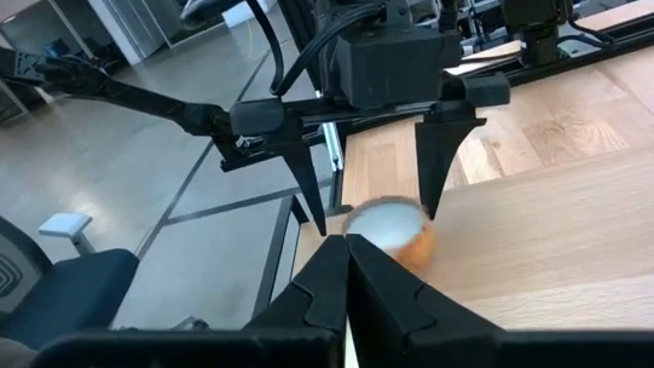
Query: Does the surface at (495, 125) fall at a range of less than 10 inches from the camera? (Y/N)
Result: N.
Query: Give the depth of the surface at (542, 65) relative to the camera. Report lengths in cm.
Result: 66.8 centimetres.
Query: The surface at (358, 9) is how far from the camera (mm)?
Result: 227 millimetres.
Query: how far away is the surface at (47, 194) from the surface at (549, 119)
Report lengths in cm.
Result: 446.2 centimetres.
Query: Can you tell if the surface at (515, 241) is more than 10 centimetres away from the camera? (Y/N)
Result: Y.
